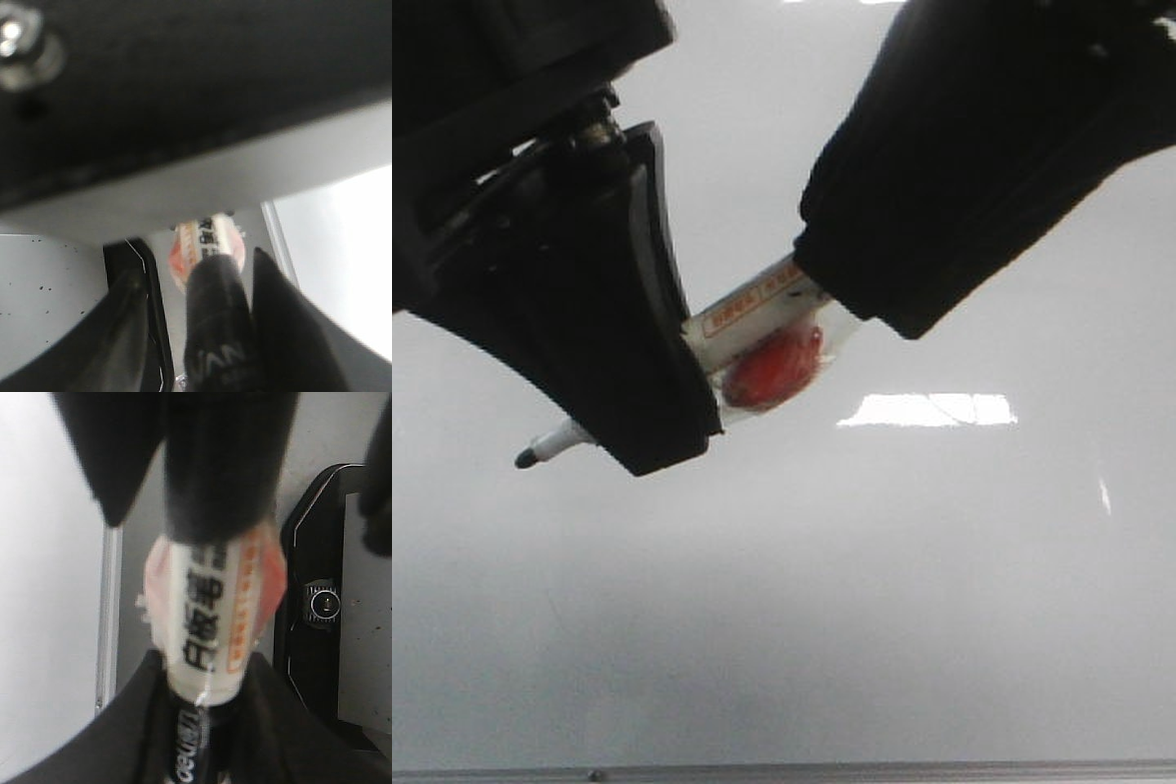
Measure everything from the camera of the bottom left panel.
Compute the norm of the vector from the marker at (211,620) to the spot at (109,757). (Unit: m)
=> 0.025
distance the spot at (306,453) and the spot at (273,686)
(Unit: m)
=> 0.892
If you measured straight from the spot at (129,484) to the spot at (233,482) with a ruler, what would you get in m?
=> 0.014
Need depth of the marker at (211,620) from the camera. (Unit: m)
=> 0.078
